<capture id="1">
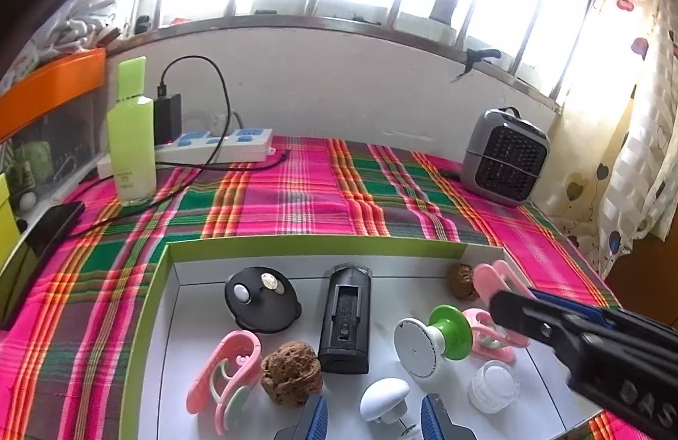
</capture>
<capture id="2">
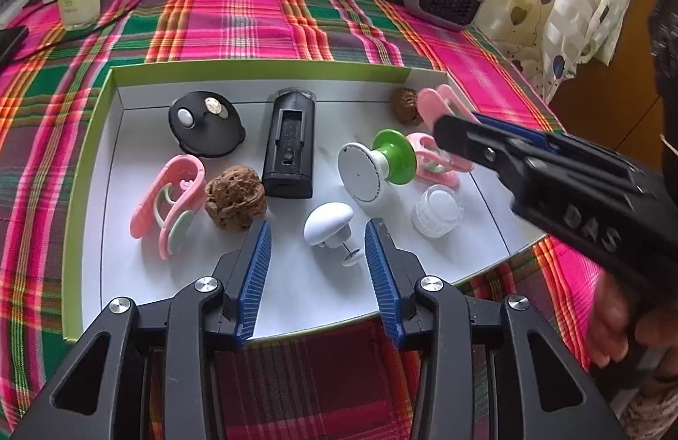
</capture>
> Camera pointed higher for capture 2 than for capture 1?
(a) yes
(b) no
b
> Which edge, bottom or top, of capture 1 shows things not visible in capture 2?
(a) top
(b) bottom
a
